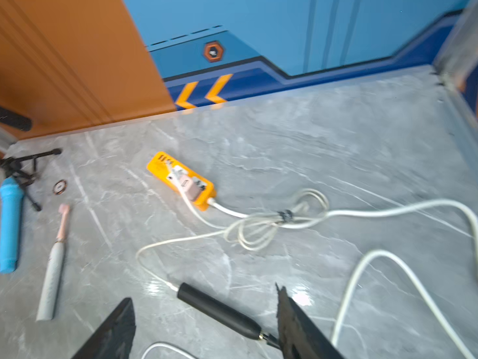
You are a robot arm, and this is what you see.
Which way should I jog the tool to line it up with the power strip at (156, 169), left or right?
From the hand's current position, the power strip at (156, 169) is to the left.

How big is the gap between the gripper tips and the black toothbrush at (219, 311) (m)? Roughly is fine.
The separation between the fingertips and the black toothbrush at (219, 311) measures 0.27 meters.

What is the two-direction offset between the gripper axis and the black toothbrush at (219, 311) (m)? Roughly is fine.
To line the gripper up with the black toothbrush at (219, 311) in its own frame, it should move 0.02 meters right and 0.22 meters down.

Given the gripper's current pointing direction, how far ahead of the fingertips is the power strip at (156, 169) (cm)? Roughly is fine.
Measured along the approach axis, the fingertips are short of the power strip at (156, 169) by 37 centimeters.

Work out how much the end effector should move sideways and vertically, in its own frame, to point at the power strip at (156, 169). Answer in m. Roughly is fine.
In the gripper's frame, pointing the fingers straight at the power strip at (156, 169) calls for a shift of 0.11 meters left and 0.10 meters down.

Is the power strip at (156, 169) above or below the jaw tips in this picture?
In the picture, the power strip at (156, 169) is above the jaw tips.

